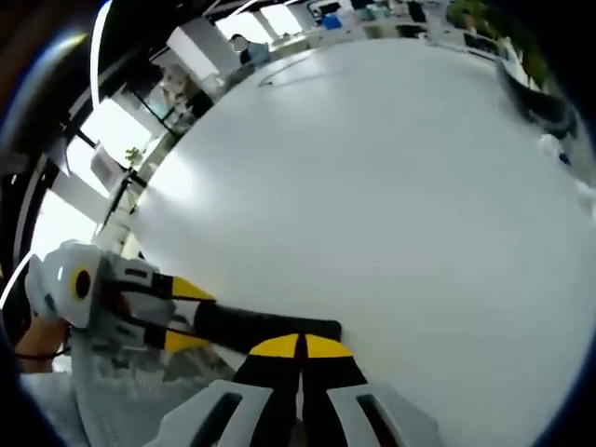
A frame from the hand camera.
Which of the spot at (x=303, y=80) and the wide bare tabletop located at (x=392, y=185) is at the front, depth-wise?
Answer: The wide bare tabletop located at (x=392, y=185)
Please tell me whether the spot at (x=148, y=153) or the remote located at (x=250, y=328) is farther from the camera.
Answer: The spot at (x=148, y=153)
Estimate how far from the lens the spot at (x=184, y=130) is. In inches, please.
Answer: About 71.9 in
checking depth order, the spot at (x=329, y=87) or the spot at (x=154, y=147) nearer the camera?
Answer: The spot at (x=329, y=87)
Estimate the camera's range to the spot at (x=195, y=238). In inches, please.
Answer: About 10.3 in
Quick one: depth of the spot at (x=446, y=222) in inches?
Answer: About 4.9 in
